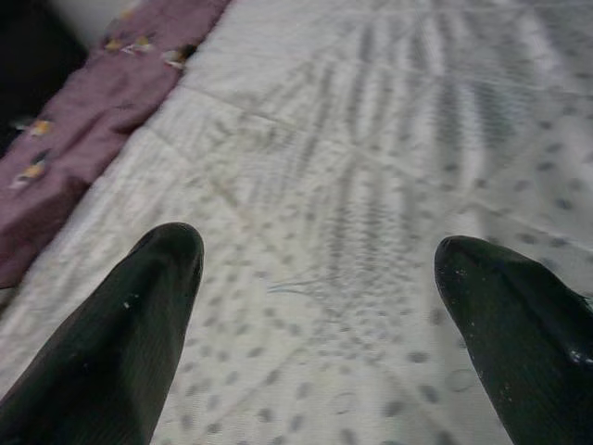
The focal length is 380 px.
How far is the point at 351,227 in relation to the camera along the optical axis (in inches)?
9.36

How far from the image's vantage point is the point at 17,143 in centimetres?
98.4

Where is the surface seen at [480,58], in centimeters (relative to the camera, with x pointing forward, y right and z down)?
(29.2, 14.0, -12.6)

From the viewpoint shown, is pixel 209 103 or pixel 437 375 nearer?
pixel 437 375

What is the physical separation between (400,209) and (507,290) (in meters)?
0.16

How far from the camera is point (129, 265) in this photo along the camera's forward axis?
75 millimetres

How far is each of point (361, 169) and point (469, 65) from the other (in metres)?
0.12

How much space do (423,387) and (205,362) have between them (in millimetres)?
126

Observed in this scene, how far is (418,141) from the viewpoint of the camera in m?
0.26

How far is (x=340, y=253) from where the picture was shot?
228mm

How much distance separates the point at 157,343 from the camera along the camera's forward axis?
0.07 meters

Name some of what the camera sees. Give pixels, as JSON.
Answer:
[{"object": "purple cloth", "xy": [83, 120]}]

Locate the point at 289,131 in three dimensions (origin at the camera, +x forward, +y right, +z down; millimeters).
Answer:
(364, -9, -87)

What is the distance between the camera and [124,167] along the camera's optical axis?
53.1 centimetres

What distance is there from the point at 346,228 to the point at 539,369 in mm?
178

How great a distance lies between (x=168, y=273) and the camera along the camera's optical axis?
0.252ft

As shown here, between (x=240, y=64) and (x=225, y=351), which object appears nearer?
(x=225, y=351)

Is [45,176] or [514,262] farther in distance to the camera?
[45,176]
